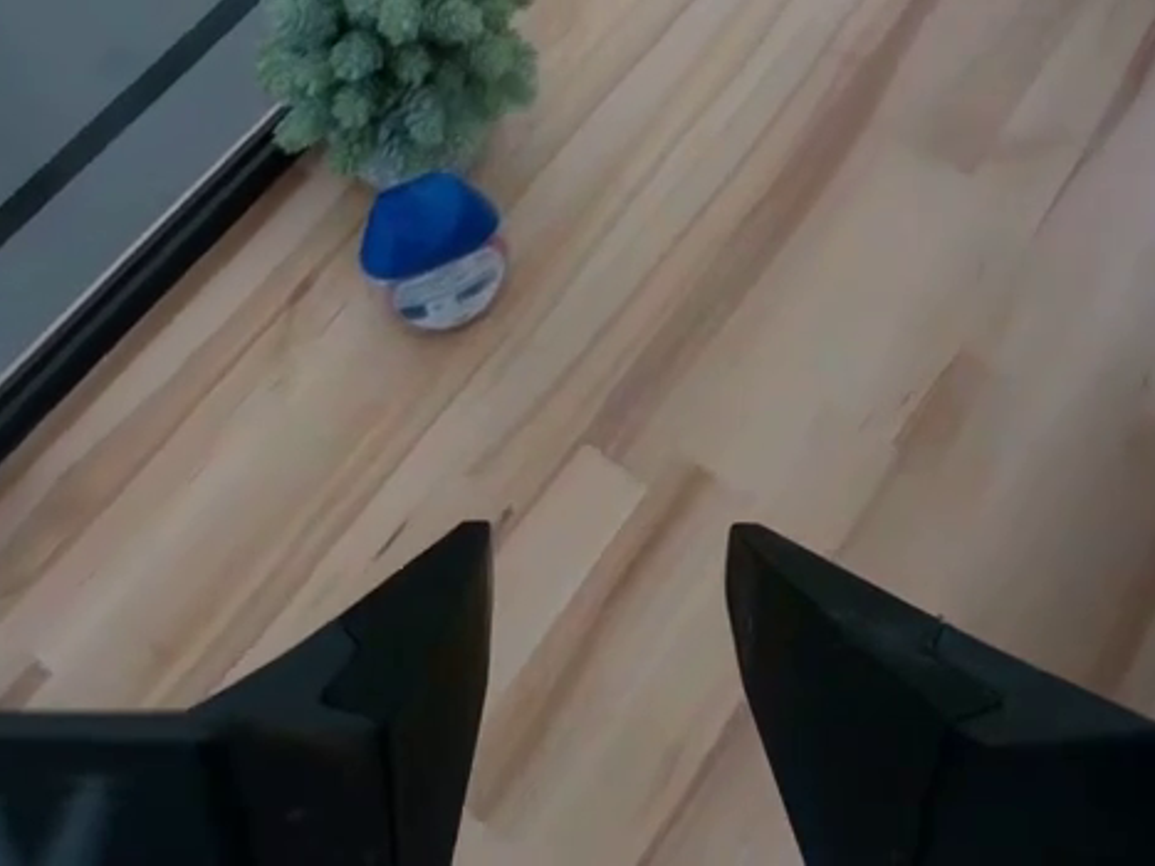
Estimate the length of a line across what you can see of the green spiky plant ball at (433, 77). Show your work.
Physical size ≈ 13.9 cm
Edges: (263, 77), (535, 77)
Size in pixels = 535 - 263 = 272 px
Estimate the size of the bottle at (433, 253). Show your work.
Physical size ≈ 6.7 cm
Edges: (370, 279), (498, 227)
Size in pixels = √((498 - 370)² + (279 - 227)²) = 138 px
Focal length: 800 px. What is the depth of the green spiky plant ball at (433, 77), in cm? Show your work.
Depth = focal length × physical size / size in pixels = 800 × 13.9 / 272 = 40.9 cm
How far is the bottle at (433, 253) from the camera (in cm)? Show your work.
Depth = focal length × physical size / size in pixels = 800 × 6.7 / 138 = 38.8 cm
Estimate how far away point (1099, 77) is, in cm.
49.1
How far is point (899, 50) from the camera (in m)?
0.504
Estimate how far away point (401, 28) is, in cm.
36.1
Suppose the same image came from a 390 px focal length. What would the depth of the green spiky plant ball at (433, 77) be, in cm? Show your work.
Depth = focal length × physical size / size in pixels = 390 × 13.9 / 272 = 19.9 cm
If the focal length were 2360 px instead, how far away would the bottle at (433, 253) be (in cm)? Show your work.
Depth = focal length × physical size / size in pixels = 2360 × 6.7 / 138 = 114.6 cm
